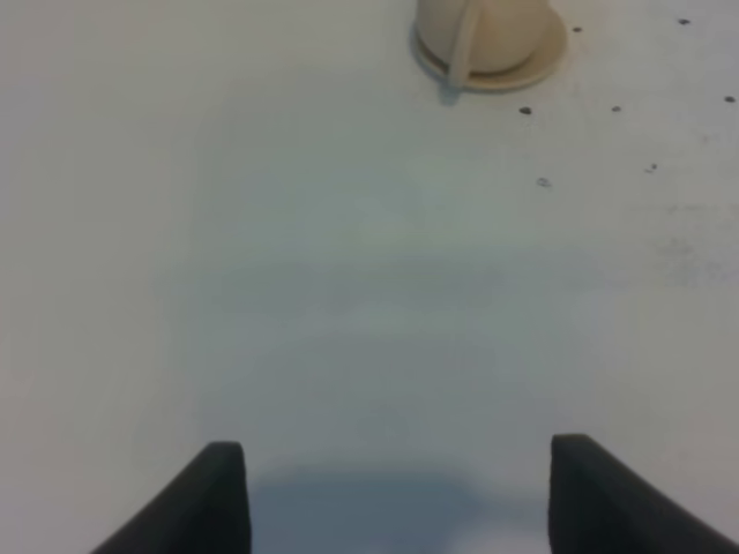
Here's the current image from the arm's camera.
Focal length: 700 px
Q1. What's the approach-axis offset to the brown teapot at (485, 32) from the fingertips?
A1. about 37.6 cm

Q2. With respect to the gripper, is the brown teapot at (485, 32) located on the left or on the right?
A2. right

